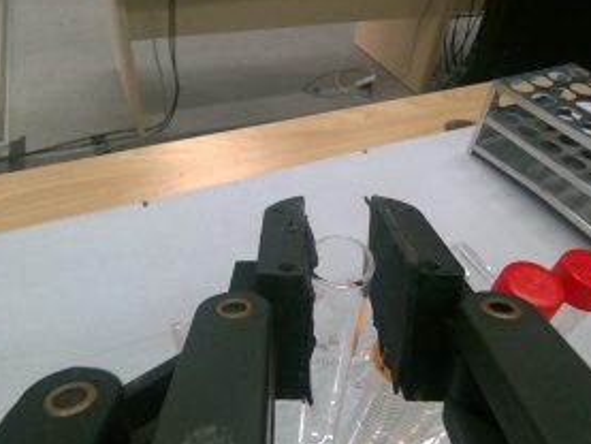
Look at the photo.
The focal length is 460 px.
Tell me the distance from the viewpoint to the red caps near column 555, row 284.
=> About 15.2 centimetres.
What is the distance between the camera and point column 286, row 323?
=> Maybe 8.2 centimetres.
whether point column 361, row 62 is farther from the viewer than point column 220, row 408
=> yes
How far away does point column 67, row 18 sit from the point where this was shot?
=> The depth is 234.9 centimetres.
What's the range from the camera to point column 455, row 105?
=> Its depth is about 54.6 centimetres.
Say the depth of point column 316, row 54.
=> 223.3 centimetres, roughly.
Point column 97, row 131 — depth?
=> The camera is 163.1 centimetres from point column 97, row 131.
